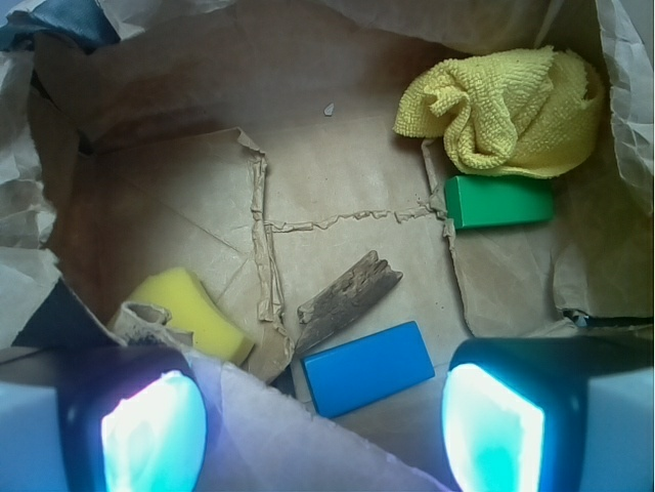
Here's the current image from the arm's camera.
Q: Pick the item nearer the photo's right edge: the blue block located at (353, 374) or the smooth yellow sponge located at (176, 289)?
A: The blue block
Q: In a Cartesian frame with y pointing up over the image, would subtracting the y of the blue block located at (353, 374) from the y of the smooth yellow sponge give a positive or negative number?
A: Positive
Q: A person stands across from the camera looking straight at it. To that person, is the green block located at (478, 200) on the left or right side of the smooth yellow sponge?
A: Left
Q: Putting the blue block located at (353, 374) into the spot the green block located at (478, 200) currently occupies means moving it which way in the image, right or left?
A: Right
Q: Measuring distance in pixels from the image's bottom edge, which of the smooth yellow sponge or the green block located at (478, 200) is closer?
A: The smooth yellow sponge
